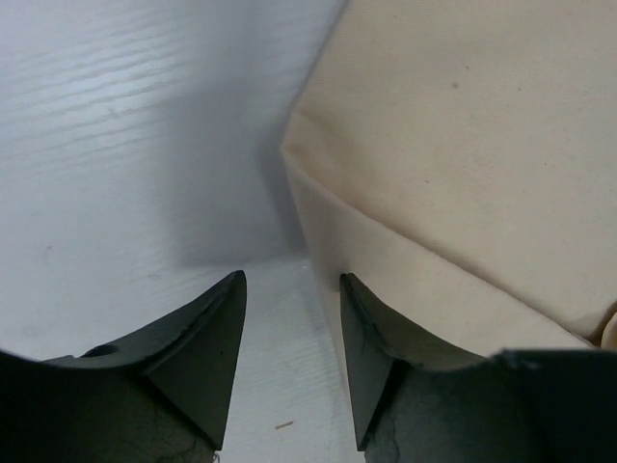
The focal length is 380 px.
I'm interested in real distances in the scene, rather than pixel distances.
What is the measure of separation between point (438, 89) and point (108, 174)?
12.4 cm

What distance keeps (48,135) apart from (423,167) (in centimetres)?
13.7

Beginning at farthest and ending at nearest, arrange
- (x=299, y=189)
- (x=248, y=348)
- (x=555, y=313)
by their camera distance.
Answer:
(x=555, y=313)
(x=248, y=348)
(x=299, y=189)

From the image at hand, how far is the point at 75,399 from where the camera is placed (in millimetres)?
47

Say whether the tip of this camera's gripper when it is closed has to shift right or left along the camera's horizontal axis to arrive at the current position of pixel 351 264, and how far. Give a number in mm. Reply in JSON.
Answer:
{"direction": "right", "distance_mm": 25}

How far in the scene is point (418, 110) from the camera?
14.4 centimetres

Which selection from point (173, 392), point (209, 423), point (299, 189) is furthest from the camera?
point (299, 189)

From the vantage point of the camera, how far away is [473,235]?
17.4 cm

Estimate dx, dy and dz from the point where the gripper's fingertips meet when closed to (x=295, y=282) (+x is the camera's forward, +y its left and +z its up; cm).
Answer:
(2.0, 0.0, -0.3)

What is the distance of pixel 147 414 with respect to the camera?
61mm

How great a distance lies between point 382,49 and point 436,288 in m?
0.110

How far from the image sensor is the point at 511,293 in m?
0.195

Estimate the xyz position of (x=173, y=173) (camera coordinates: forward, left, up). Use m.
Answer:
(0.138, 0.049, 0.023)

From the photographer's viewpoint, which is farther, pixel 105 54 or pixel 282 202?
pixel 282 202

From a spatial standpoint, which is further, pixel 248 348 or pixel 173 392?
pixel 248 348

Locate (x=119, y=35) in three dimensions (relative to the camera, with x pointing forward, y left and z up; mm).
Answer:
(116, 58, 62)

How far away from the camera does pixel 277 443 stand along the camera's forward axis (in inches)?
8.45

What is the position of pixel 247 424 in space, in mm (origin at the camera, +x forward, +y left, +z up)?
(203, 32, -102)

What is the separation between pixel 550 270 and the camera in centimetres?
19.4

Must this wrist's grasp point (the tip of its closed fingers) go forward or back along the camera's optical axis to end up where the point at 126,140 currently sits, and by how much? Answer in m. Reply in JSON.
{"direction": "back", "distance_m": 0.019}

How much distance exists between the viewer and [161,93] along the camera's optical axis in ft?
0.412

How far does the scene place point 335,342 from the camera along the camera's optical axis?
189mm

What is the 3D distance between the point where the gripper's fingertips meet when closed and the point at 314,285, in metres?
0.024

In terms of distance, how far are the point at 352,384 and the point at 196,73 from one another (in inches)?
4.38

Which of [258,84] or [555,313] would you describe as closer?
[258,84]

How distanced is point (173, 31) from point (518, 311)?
0.667 feet
